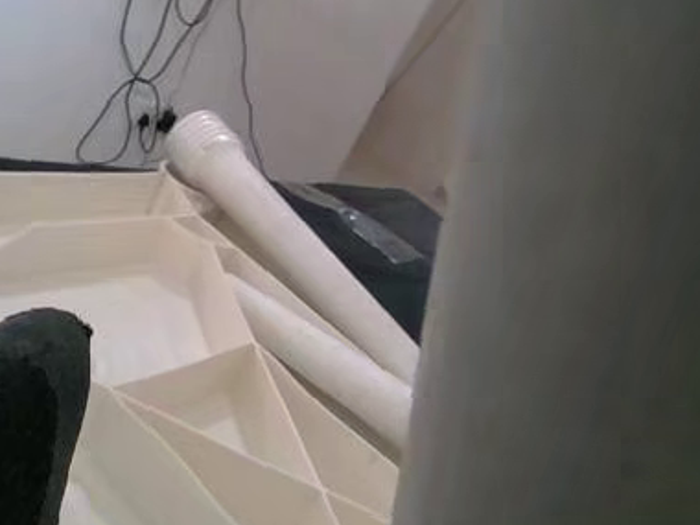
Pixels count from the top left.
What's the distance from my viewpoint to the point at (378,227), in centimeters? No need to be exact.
About 63 centimeters from the camera.
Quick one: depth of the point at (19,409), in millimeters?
Roughly 76 millimeters.
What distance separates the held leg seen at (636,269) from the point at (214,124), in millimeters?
398 millimeters or so.
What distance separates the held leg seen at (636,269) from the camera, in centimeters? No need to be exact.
Close to 7 centimeters.
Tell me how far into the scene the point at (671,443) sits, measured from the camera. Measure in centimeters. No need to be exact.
Maybe 7 centimeters.
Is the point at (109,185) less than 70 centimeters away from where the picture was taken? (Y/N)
Y.
